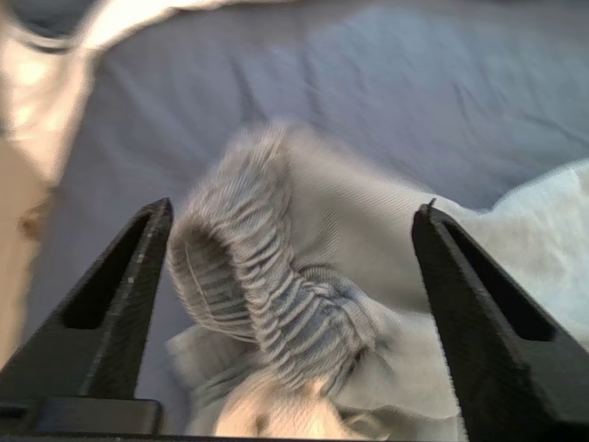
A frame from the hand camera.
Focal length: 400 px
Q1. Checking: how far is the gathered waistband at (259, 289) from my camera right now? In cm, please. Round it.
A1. 19 cm

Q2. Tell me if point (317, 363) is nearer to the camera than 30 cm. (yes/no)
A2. yes

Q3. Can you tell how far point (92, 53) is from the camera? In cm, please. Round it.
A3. 39 cm

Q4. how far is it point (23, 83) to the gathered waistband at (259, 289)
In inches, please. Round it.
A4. 17 in

